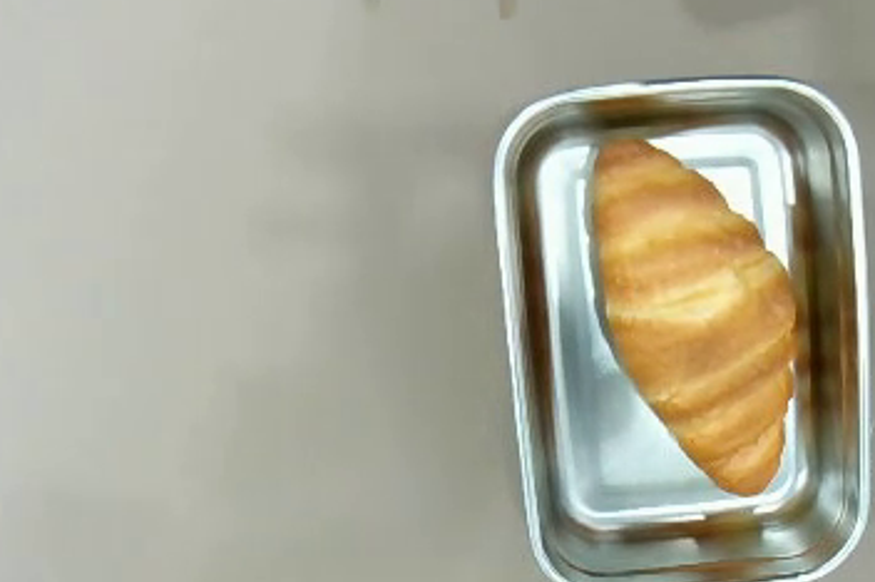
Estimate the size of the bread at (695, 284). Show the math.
Real size ≈ 12.2 cm
Edges: (684, 166), (714, 481)
Apparent size = √((714 − 684)² + (481 − 166)²) = 316 px
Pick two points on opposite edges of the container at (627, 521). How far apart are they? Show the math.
Real size ≈ 13.5 cm
Edges: (507, 350), (867, 326)
Apparent size = √((867 − 507)² + (350 − 326)²) = 361 px
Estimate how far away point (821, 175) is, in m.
0.331
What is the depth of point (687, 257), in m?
0.313
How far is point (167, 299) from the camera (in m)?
0.371
